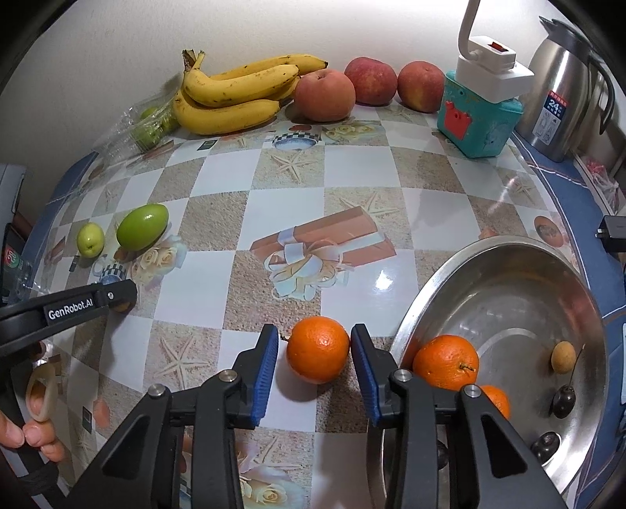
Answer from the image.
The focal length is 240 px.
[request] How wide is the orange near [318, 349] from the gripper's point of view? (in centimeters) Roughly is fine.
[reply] 3cm.
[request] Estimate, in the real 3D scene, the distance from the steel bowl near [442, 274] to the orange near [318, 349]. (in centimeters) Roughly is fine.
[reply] 8cm.
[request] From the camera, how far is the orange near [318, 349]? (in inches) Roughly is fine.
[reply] 4in.
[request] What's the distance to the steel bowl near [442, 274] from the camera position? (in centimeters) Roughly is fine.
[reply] 12cm.
